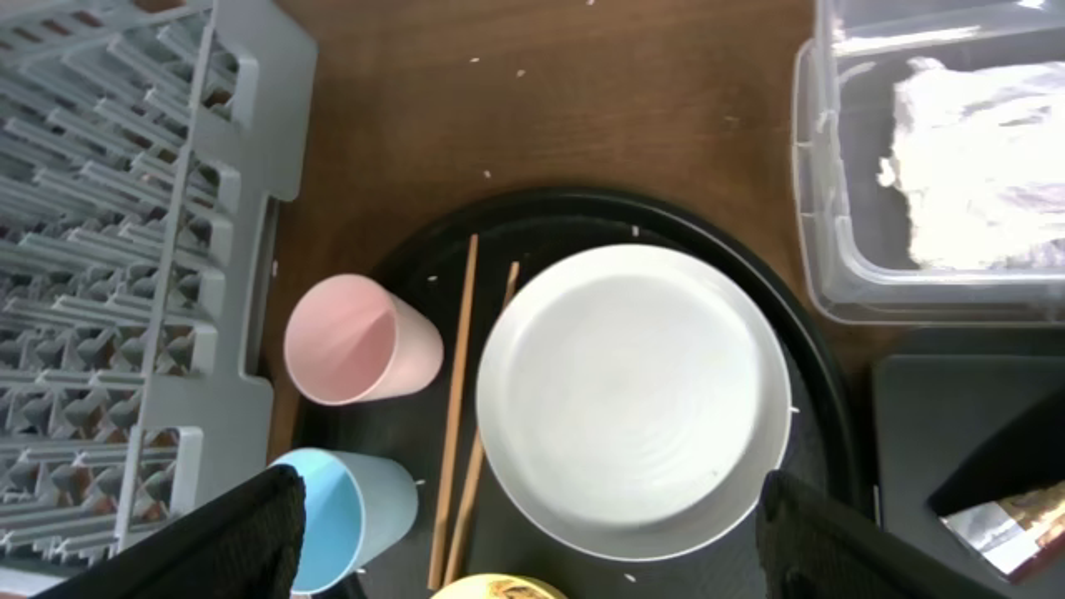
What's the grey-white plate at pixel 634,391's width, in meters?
0.19 meters
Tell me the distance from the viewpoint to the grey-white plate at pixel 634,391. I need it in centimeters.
34 centimeters
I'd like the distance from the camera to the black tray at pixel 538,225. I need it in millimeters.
386 millimeters
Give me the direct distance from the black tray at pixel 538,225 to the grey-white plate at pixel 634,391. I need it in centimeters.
13 centimeters
